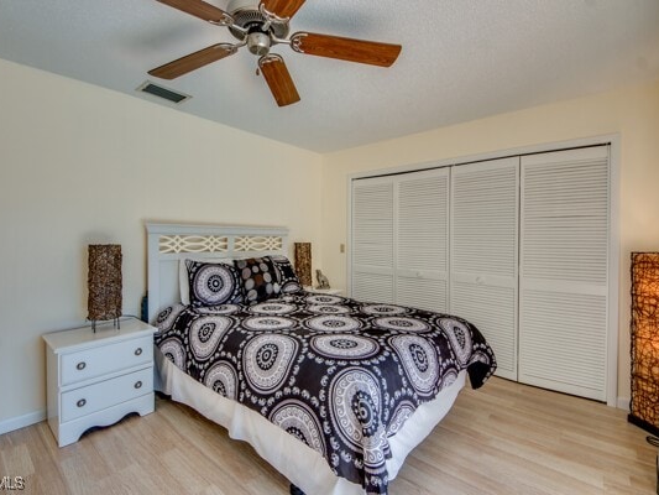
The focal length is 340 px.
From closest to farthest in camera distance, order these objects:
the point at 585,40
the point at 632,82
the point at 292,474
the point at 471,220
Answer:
the point at 292,474 < the point at 585,40 < the point at 632,82 < the point at 471,220

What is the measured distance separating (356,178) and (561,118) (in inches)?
80.6

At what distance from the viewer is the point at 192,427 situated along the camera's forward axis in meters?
2.20

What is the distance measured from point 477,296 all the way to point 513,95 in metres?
1.74

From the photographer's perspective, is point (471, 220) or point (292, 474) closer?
point (292, 474)

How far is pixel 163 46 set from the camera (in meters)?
1.94

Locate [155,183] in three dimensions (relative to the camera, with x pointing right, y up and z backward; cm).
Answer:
(-149, 54, -278)

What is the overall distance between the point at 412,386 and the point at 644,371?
179 cm

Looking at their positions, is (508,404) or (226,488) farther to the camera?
(508,404)

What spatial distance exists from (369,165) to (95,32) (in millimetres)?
2821

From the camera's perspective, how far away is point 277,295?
306cm

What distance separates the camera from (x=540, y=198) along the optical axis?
2.90 m

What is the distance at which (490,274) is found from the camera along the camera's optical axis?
3.18m

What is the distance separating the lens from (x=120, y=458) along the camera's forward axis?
1.86 metres

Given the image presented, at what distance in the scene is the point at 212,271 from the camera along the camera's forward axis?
2.76 meters

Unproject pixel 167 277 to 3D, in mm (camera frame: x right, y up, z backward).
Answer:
(-1370, -256, -2761)

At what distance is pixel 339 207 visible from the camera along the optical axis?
169 inches

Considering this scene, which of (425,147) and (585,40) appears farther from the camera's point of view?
(425,147)

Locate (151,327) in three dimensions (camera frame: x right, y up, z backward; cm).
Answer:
(-131, -58, -239)

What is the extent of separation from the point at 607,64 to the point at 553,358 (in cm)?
219

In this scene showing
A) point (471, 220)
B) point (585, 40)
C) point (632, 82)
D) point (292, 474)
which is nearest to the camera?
point (292, 474)

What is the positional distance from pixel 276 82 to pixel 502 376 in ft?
10.2

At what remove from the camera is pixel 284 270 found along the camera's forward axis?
3.27 metres
